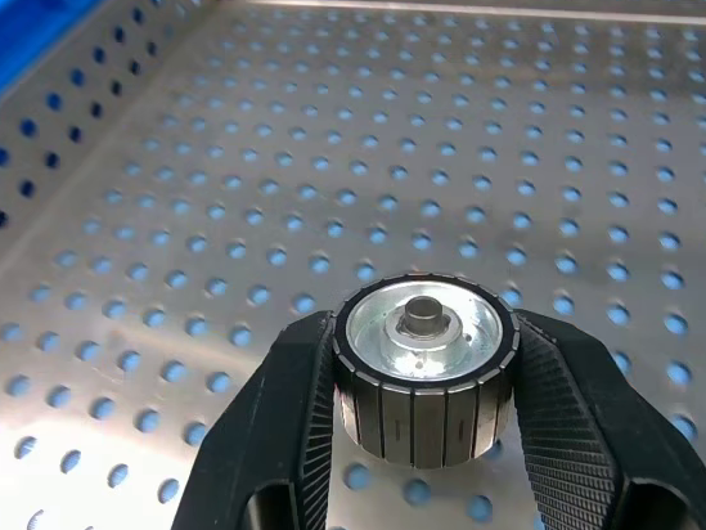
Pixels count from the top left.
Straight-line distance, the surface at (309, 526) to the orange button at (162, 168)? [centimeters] Orange button not found
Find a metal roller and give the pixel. (427, 365)
